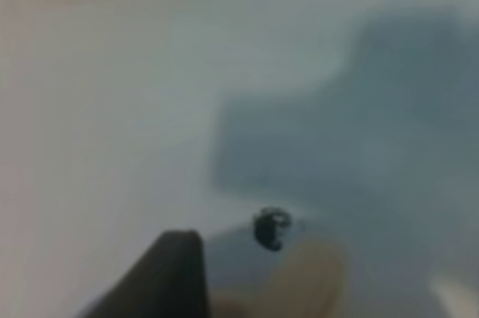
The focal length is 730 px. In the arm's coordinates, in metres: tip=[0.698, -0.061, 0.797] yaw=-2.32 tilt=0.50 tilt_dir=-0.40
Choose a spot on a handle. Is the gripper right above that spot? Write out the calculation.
Handle: at (299, 289)
Spot straight below the gripper: (364, 218)
Error right in the image ~ -0.015 m
Error up in the image ~ -0.017 m
Image right, in the arm's axes = (cos(yaw), sin(yaw)) = (cos(-2.32), sin(-2.32)) = (-0.681, -0.732)
Image up, in the arm's axes = (-sin(yaw), cos(yaw)) = (0.732, -0.681)
Move = error right * image right + error up * image up = -0.015 * (-0.681, -0.732) + (-0.017) * (0.732, -0.681) = (-0.002, 0.023) m
Target = tip + move = (0.698, -0.061) + (-0.002, 0.023) = (0.696, -0.038) m
Distance to move = sqrt((-0.002)**2 + 0.023**2) = 0.023 m
Lined up (within 0.02 m)? 0.023 >= 0.02, so no
